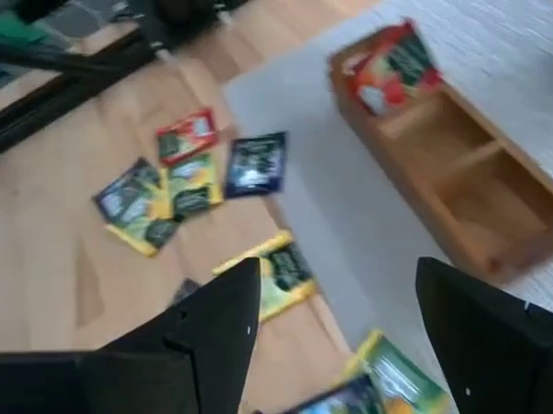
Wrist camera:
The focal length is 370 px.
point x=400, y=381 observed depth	24.2 cm.
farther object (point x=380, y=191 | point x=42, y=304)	Point x=42, y=304.
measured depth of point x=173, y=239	38.1 cm.
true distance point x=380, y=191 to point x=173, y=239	20.8 cm.
